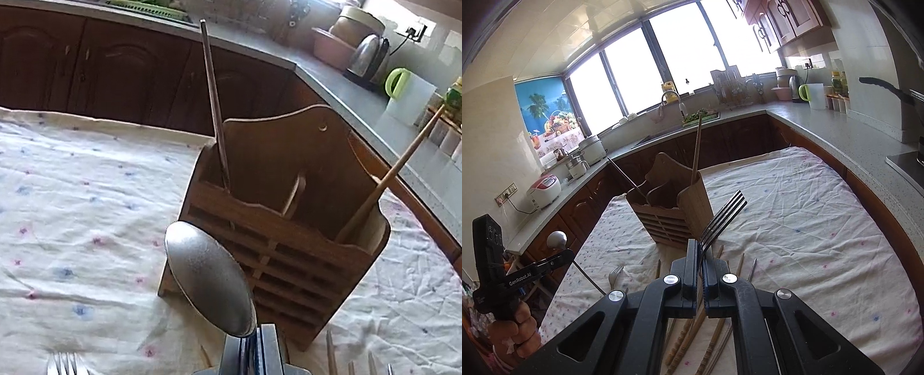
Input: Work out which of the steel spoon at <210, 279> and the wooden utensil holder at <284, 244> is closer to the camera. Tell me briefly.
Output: the steel spoon
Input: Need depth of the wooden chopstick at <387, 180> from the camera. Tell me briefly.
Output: I'd estimate 31.0 cm.
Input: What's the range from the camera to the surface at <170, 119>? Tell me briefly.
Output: It's about 136.1 cm away.
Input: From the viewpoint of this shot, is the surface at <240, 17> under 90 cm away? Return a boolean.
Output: False
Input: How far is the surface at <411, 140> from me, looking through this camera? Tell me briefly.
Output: Maybe 99.5 cm.
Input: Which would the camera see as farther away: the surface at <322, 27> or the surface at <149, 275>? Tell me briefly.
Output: The surface at <322, 27> is further.
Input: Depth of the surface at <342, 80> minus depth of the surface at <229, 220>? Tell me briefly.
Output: by 109.3 cm
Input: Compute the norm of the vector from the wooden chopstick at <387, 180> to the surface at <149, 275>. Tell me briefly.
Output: approx 22.0 cm
